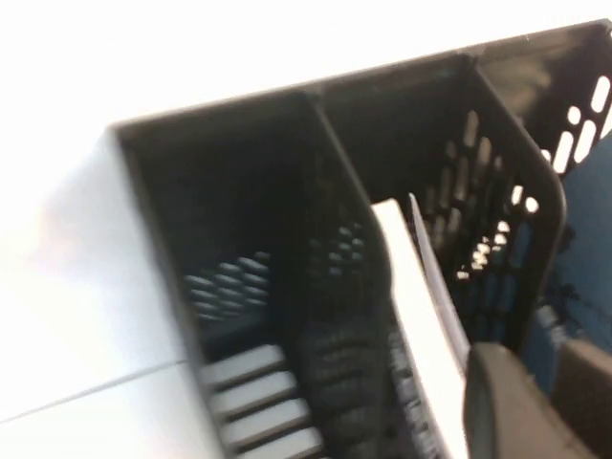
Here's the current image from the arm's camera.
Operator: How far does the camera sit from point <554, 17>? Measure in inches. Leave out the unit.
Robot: 11.8
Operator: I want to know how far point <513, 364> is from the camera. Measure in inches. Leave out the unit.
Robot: 3.9
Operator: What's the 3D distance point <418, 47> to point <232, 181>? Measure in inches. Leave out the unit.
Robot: 4.6
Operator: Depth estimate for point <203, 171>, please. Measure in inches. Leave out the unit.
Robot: 11.6
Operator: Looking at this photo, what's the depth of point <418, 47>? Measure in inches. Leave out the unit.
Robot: 11.3
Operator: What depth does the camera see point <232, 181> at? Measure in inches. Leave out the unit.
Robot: 12.1
